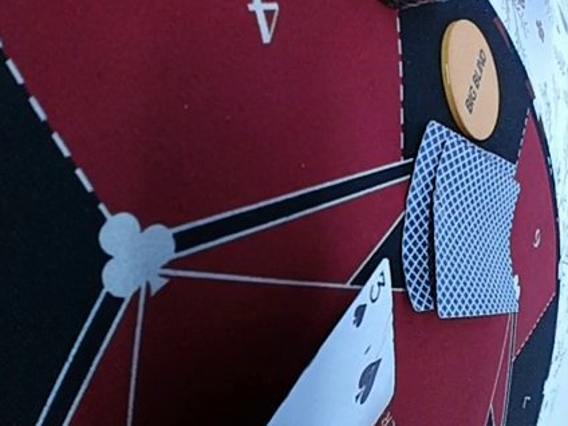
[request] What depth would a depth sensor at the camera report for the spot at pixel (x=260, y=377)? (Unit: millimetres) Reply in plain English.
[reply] About 104mm.
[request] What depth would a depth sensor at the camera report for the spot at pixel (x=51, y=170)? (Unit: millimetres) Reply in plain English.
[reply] About 70mm.
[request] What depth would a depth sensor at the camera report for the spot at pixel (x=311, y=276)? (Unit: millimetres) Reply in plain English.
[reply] About 113mm.
